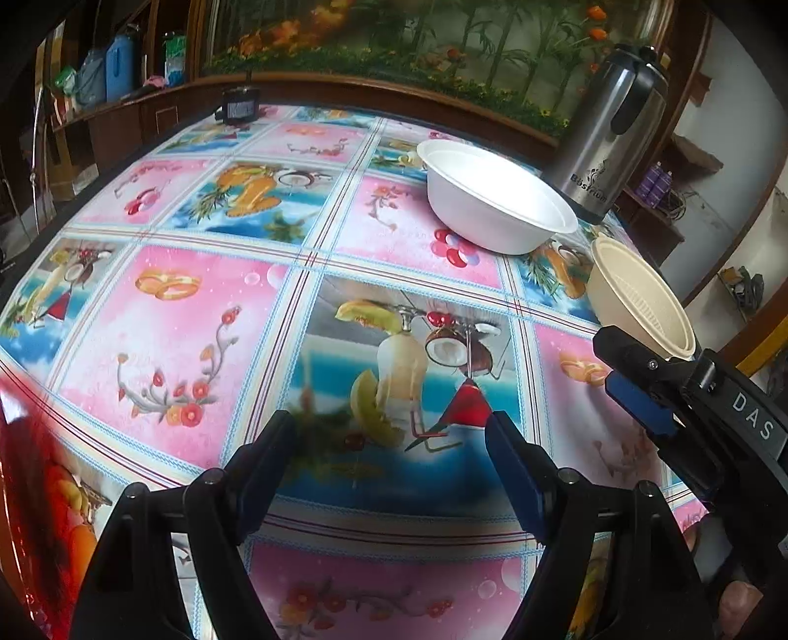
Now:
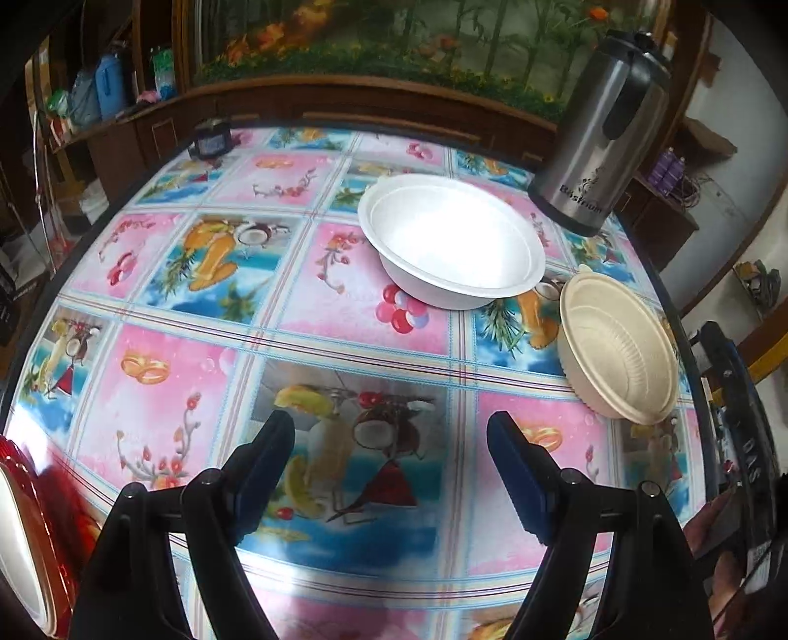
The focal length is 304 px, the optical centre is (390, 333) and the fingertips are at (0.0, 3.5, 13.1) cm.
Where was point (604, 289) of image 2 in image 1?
[621, 255]
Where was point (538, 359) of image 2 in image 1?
[574, 306]
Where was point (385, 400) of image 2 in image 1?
[454, 320]
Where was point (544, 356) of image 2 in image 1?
[579, 305]
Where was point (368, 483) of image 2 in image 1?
[449, 403]
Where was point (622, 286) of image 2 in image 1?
[635, 256]
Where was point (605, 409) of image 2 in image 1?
[649, 342]
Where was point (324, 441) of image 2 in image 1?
[396, 357]
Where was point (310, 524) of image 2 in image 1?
[384, 454]
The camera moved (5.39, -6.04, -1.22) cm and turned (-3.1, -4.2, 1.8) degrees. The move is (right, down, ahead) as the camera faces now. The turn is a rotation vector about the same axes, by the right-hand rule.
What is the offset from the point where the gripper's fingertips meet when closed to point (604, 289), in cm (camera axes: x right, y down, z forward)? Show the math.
Match in image 1: (621, 255)
Lens distortion: too large to triangulate
Depth ≈ 23.0 cm
Right of the camera ≈ 20.0 cm
Down from the camera ≈ -4.1 cm
Offset = (right, down, depth) - fingertips = (20.0, -4.1, 23.0) - (0.0, 3.5, 13.1) = (20.0, -7.6, 9.9) cm
Between the fingers? no
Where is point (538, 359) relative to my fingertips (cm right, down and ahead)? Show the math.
Match in image 1: (574, 306)
Lens distortion: too large to triangulate
Depth ≈ 22.2 cm
Right of the camera ≈ 11.8 cm
Down from the camera ≈ 2.1 cm
Offset = (right, down, depth) - fingertips = (11.8, 2.1, 22.2) - (0.0, 3.5, 13.1) = (11.8, -1.4, 9.1) cm
Between the fingers? no
